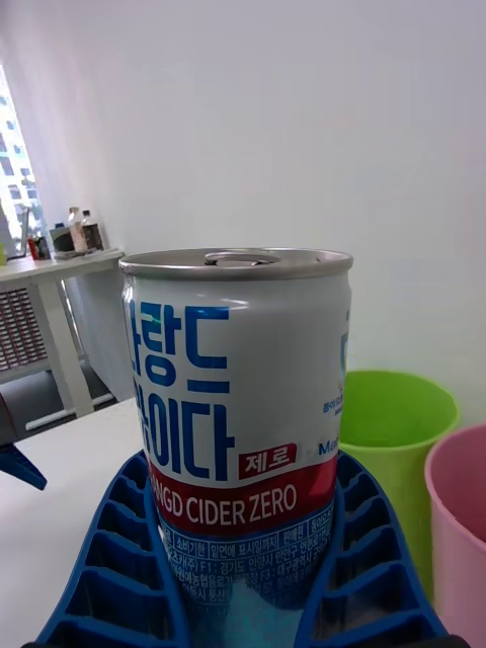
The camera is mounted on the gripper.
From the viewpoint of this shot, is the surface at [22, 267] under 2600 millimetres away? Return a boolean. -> True
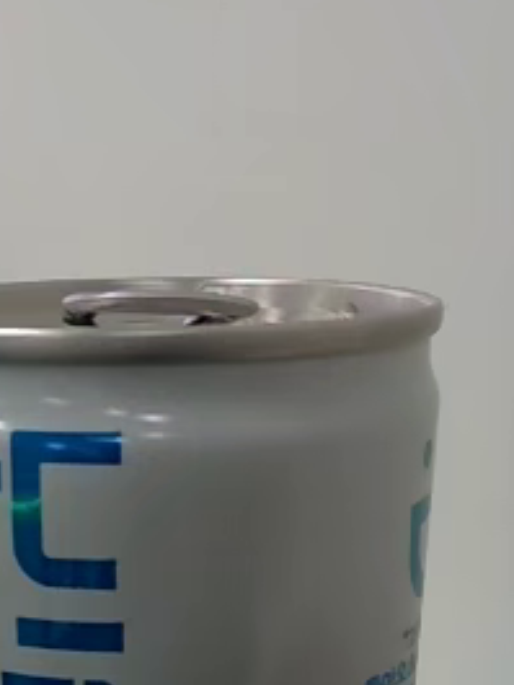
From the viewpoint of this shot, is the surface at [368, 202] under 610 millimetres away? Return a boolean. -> True
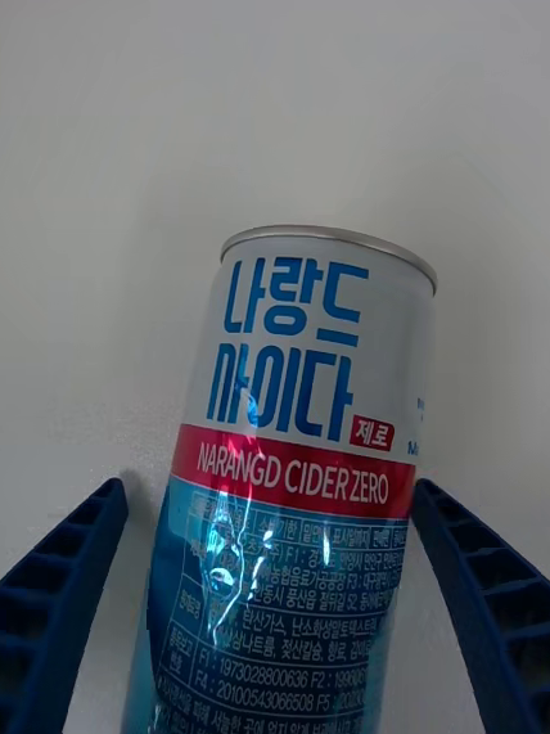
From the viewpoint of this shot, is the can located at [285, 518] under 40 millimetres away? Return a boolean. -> False
